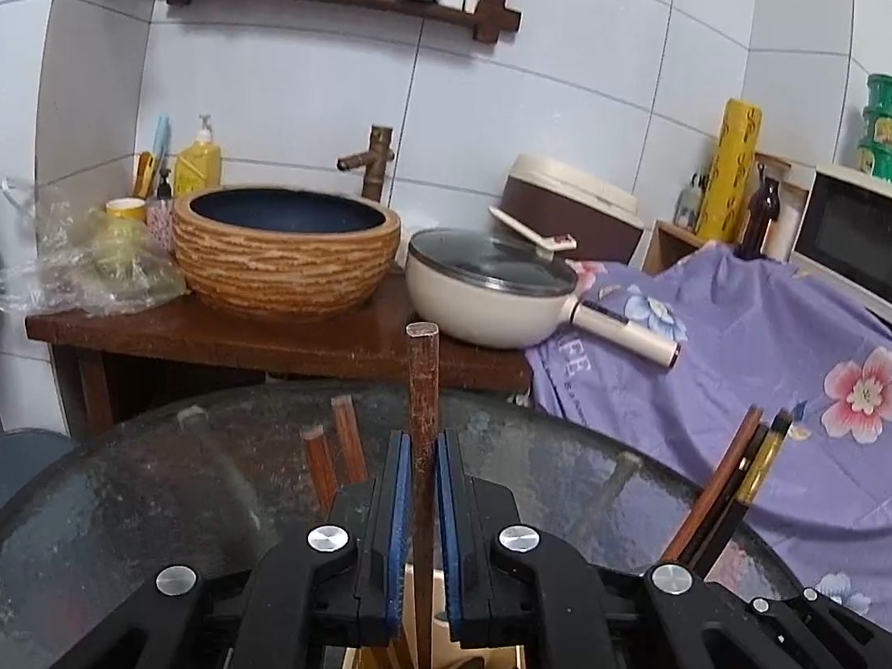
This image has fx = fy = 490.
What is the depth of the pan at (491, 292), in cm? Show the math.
Actual size ~ 40.3 cm
Edges: (405, 270), (656, 333)
Apparent size = sqrt((656 - 405)**2 + (333 - 270)**2) = 259 px
Depth = focal length * actual size / apparent size = 490 * 40.3 / 259 = 76.2 cm
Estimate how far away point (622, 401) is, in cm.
72.6
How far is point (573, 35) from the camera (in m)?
0.97
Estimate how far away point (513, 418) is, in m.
0.61
